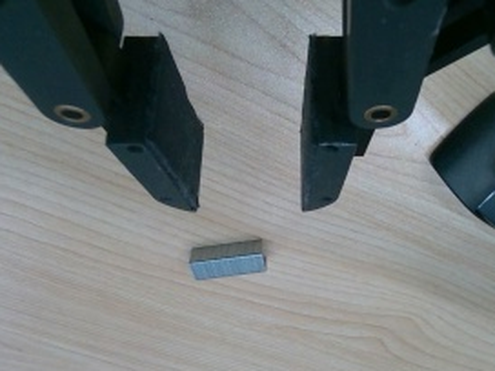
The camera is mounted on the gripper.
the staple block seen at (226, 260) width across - 0.6 in
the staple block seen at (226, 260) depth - 7.2 in
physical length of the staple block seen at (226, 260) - 1.4 in
